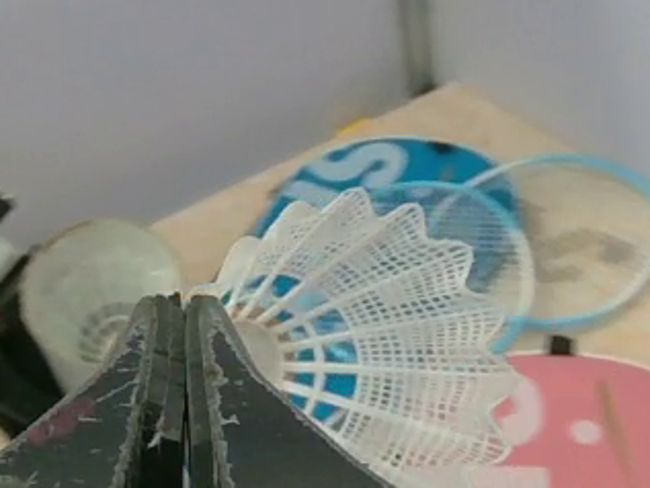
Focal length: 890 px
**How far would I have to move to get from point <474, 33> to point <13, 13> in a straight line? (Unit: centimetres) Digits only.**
52.2

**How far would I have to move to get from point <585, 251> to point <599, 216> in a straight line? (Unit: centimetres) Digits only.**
5.4

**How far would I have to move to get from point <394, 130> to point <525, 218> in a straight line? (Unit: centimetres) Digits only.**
22.9

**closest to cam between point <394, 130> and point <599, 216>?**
point <599, 216>

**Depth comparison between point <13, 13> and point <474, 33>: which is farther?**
point <474, 33>

